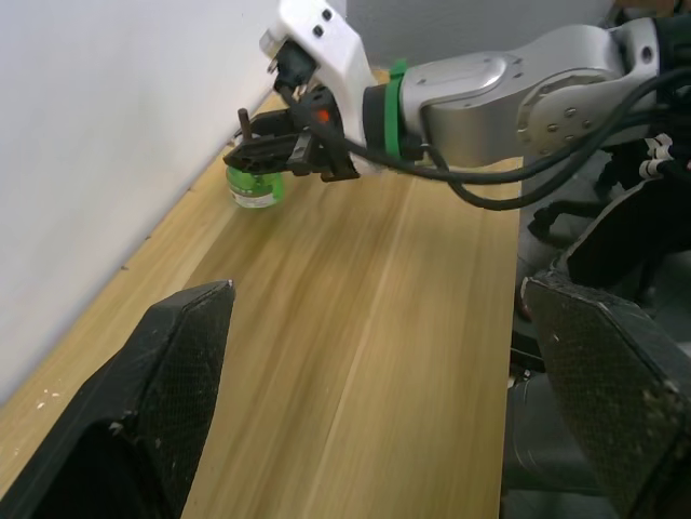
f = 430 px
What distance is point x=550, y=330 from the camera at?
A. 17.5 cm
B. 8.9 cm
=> B
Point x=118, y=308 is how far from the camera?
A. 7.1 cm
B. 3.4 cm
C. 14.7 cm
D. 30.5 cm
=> D
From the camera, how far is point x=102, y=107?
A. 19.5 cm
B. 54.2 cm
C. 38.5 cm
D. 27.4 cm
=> D
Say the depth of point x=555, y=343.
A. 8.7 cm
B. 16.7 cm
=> A
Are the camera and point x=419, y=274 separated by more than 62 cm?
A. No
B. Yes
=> A
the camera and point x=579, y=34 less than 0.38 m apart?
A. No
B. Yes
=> B
